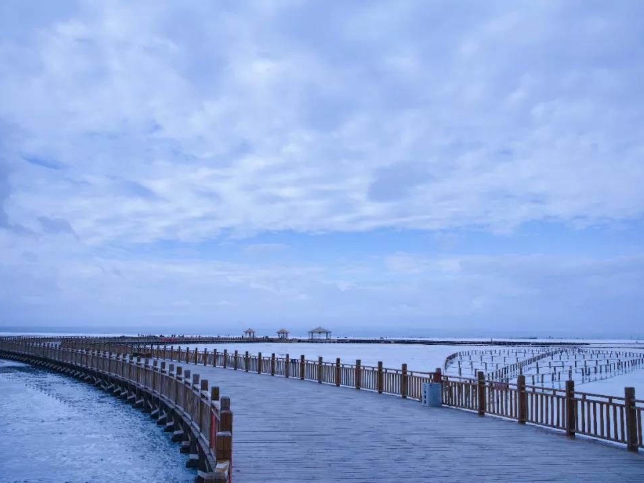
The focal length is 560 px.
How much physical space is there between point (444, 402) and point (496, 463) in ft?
28.4

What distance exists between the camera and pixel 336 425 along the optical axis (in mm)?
15500

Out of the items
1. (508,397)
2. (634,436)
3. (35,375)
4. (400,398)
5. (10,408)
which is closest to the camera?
(634,436)

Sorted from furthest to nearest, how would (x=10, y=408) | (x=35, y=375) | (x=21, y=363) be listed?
(x=21, y=363)
(x=35, y=375)
(x=10, y=408)

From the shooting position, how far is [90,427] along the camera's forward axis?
25943 mm

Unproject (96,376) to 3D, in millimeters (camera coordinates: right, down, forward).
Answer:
(-16911, 10138, 42622)

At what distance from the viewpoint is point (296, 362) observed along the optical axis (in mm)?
32278

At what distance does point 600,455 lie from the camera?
1215cm

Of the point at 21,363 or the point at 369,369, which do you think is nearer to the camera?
the point at 369,369

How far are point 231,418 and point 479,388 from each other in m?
11.1

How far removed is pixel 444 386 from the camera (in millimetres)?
19952

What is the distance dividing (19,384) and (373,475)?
4201 centimetres

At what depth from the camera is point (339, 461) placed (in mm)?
11251

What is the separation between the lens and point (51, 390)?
4010cm

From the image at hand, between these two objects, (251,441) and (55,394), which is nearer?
(251,441)

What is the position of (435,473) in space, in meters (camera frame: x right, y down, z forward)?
(2.12, 4.31, 10.41)

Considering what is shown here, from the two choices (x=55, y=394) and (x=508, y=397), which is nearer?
(x=508, y=397)

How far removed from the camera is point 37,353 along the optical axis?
195 feet

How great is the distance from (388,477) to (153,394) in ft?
61.3

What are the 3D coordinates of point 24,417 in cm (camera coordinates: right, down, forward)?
(-1482, 879, 2832)

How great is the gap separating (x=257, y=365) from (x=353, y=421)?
66.7 feet

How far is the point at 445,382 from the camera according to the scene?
65.6 ft

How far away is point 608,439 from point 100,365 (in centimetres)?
3559
